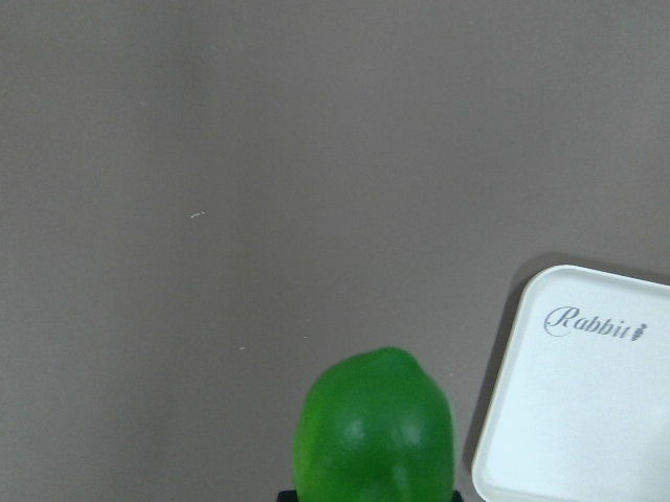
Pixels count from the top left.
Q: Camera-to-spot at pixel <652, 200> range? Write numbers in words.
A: Forty centimetres
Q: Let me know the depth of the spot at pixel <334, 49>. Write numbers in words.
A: Thirty-eight centimetres
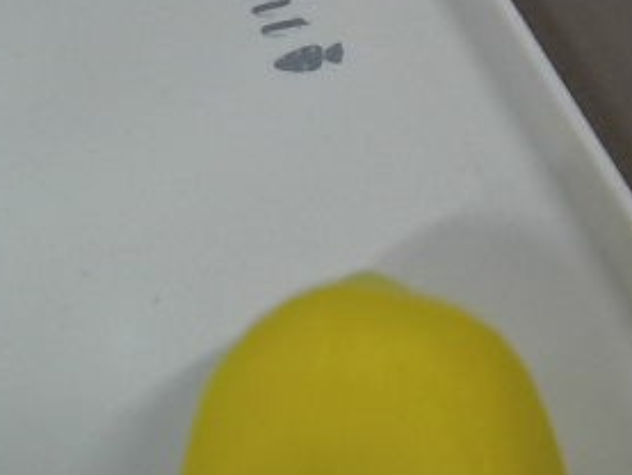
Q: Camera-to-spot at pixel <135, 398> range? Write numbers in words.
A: Twenty-four centimetres
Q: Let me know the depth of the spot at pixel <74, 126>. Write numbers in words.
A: Twenty-six centimetres
